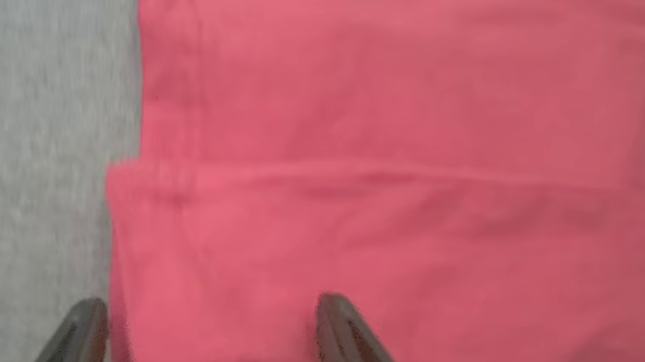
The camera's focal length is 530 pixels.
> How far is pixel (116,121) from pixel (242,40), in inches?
1.6 inches
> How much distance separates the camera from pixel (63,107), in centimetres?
13.6 centimetres
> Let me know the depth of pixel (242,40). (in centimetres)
15.5 centimetres
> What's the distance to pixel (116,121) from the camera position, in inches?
5.5 inches
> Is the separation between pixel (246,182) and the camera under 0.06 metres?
nope
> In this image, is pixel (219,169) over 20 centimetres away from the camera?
nope
